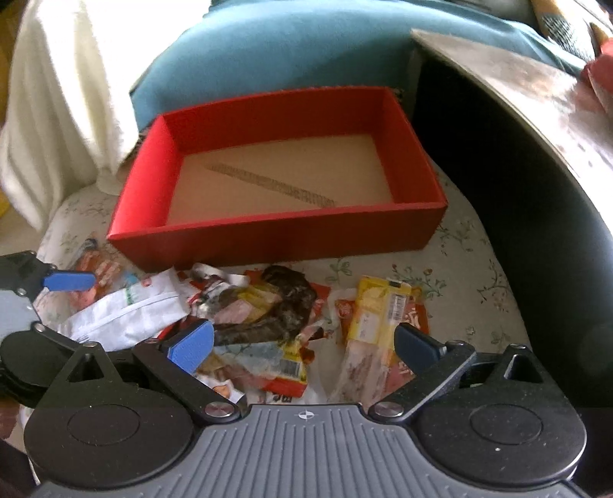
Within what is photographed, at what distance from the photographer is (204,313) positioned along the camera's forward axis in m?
0.214

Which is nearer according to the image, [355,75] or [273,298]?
[273,298]

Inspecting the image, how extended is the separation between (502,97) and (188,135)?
342mm

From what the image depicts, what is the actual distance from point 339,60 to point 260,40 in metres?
0.095

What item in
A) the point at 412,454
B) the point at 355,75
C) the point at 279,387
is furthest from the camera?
the point at 355,75

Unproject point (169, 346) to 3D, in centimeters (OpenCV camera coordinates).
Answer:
(-4.7, 3.0, 8.7)

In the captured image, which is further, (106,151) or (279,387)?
(106,151)

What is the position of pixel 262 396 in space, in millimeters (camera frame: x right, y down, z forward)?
(-31, 98, 187)

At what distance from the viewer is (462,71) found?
188 mm

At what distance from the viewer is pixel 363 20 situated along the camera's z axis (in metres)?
0.257

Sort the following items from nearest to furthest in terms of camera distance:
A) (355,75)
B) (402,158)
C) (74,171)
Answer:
(402,158), (355,75), (74,171)

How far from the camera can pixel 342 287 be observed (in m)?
0.242

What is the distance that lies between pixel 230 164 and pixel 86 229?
0.217m

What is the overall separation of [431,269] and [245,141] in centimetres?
26.3

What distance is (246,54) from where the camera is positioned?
0.845ft

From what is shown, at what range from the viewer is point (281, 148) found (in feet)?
1.106

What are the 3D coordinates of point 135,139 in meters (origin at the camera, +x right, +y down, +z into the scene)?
(-0.199, -0.140, 0.269)

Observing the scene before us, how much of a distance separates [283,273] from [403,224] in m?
0.108

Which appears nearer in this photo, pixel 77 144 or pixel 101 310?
pixel 101 310

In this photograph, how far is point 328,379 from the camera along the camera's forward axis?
0.662 ft

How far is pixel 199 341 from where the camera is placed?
10.7 cm

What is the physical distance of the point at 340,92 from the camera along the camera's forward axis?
0.290 m

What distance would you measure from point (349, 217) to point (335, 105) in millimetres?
182
